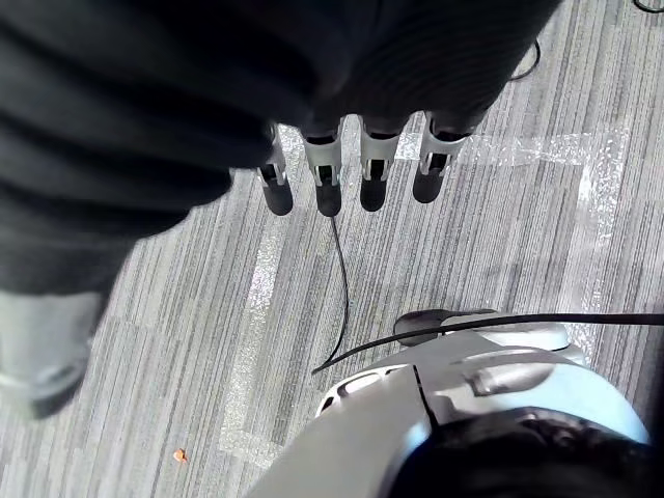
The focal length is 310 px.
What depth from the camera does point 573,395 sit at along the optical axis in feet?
0.460

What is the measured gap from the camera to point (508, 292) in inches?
22.76

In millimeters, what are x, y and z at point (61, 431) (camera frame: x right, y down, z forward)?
(-705, 457, 826)

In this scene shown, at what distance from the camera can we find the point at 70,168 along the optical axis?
72 millimetres

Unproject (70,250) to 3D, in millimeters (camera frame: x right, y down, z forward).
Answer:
(-71, -3, 87)

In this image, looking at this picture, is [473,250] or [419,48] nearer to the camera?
[419,48]

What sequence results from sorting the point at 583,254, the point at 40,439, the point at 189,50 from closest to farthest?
the point at 189,50 < the point at 583,254 < the point at 40,439

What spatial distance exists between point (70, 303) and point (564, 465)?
18.8cm

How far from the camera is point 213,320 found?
0.746 meters

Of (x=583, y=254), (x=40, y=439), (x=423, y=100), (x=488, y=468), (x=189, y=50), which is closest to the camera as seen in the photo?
(x=189, y=50)

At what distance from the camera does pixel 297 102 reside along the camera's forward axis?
63mm

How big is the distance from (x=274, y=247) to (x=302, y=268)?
3.43 inches

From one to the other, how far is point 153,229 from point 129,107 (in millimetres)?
41

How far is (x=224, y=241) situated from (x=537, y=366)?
715mm

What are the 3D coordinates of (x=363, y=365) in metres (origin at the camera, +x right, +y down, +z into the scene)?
(0.079, 0.211, 0.629)

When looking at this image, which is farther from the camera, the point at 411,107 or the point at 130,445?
the point at 130,445

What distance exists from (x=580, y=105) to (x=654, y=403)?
53.9 cm

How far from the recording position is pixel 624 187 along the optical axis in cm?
55.1

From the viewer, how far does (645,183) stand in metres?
0.542

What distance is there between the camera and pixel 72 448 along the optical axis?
2.648 ft

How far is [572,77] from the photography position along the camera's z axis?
1.942 ft

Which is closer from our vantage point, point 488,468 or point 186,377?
point 488,468
